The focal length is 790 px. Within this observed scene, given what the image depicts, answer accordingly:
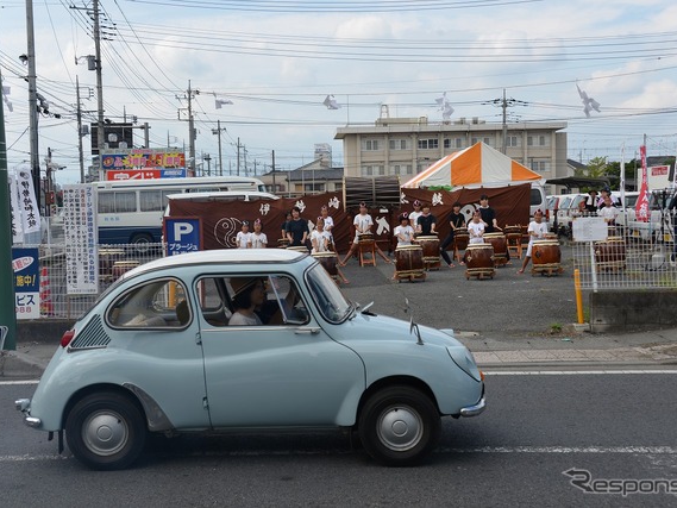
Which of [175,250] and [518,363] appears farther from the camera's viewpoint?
[175,250]

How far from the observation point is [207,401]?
597cm

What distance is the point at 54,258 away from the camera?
502 inches

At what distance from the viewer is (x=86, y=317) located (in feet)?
20.4

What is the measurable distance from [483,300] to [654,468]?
29.4 feet

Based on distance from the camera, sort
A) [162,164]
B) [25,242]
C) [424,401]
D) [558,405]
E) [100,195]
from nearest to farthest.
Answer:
[424,401] → [558,405] → [25,242] → [100,195] → [162,164]

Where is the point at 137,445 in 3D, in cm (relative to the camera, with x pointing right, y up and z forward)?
(-154, -147, 606)

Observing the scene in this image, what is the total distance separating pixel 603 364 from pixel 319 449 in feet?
15.9

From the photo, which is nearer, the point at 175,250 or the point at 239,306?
the point at 239,306

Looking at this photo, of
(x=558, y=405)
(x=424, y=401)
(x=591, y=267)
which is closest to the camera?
(x=424, y=401)

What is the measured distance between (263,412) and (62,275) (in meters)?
7.72

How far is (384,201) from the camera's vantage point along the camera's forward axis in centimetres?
2497

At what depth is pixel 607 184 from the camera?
31.1 m

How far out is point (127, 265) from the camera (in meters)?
13.2

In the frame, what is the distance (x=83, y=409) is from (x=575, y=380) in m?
5.51

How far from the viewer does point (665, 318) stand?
11871 mm

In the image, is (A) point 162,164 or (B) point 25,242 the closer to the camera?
(B) point 25,242

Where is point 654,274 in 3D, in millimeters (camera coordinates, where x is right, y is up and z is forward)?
(4780, -305, 11956)

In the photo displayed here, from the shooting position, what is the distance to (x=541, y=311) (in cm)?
1351

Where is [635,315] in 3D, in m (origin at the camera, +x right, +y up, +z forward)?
(4.46, -0.93, 11.86)

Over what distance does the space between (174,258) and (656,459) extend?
4138 mm

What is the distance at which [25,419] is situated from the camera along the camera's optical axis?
20.0ft

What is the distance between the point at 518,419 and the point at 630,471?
1617mm
